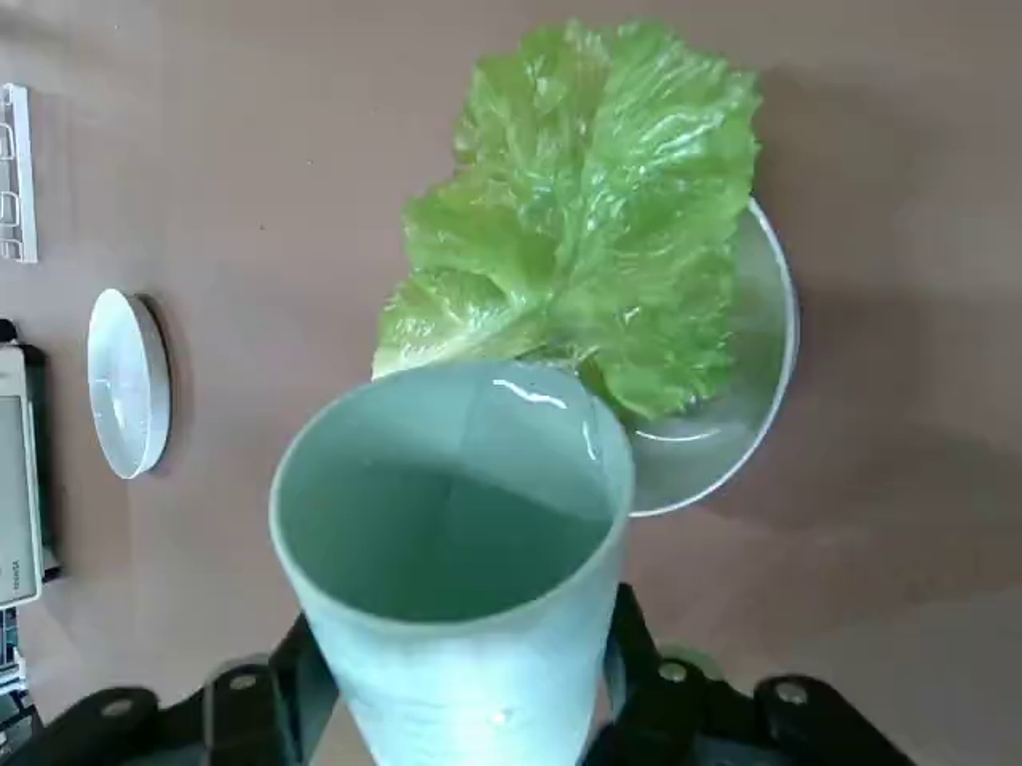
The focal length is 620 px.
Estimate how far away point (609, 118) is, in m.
0.167
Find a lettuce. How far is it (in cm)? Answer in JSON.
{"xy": [572, 246], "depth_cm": 19.7}
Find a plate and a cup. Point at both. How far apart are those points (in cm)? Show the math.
Plate: pixel (130, 382), depth: about 60.4 cm
Cup: pixel (452, 501), depth: about 14.7 cm
Gap in the image plane: about 36.4 cm
Depth gap = 60.4 - 14.7 = 45.7 cm
Total distance = sqrt(gap in the image plane^2 + depth gap^2) = sqrt(36.4^2 + 45.7^2) = 58.4 cm
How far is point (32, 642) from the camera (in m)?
1.036
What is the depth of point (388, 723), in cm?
11.1
